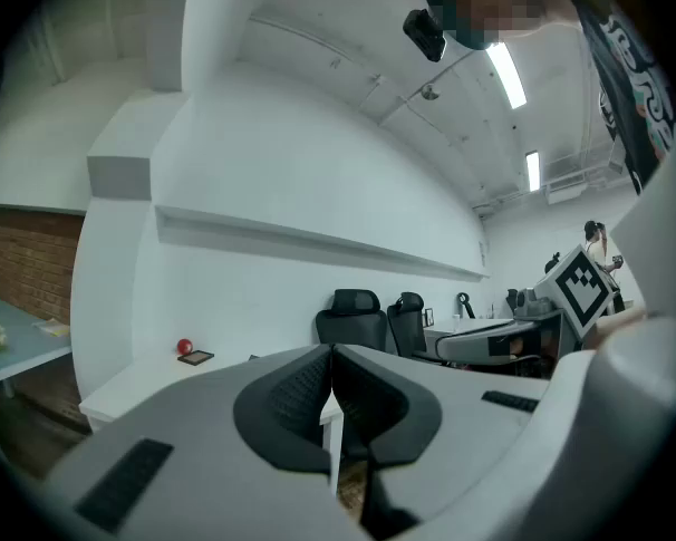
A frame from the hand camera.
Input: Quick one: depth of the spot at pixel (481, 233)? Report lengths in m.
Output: 3.429 meters.
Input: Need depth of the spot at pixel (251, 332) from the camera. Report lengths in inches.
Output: 35.1 inches.
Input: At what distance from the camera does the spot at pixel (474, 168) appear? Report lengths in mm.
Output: 2259 millimeters.
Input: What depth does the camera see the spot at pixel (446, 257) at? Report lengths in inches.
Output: 78.8 inches.
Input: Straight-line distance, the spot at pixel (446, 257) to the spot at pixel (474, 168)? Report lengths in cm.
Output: 192.9 centimeters.
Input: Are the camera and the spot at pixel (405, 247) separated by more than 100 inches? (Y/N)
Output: N.
